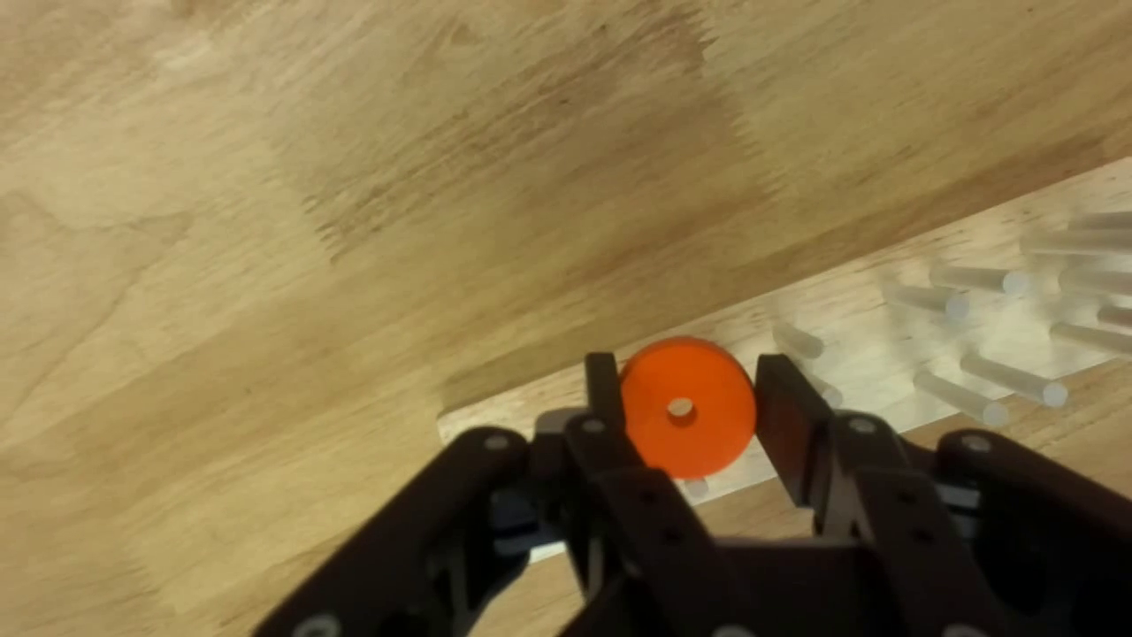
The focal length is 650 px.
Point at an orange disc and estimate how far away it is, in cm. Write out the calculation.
Position in the image: (690, 448)
Endpoints: (640, 350), (734, 462)
Size in pixels = √((734 − 640)² + (462 − 350)²) = 146 px
Actual size ≈ 3.7 cm
Depth = focal length × actual size / size in pixels = 650 × 3.7 / 146 = 16.5 cm
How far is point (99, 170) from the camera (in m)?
0.21
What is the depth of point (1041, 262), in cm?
19.4
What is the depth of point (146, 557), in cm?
22.1
